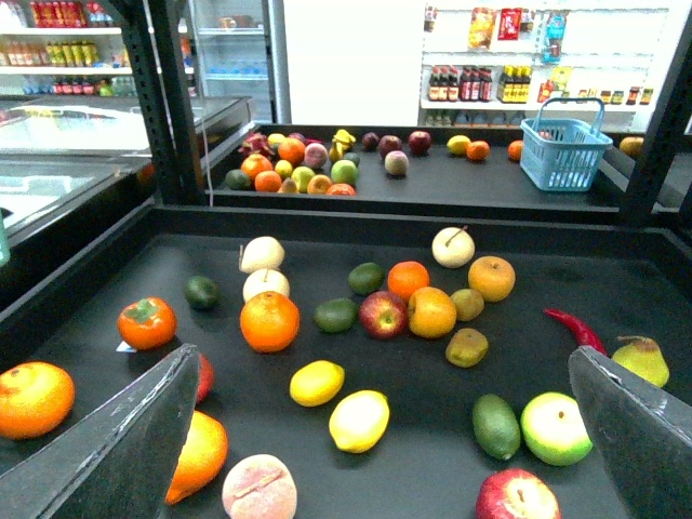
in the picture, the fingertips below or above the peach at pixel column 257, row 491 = Above
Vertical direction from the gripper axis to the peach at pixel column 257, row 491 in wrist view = Down
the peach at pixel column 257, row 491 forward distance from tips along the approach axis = 18.8 cm
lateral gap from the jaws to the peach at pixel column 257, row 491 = 9.9 cm to the left
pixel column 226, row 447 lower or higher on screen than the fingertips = Lower
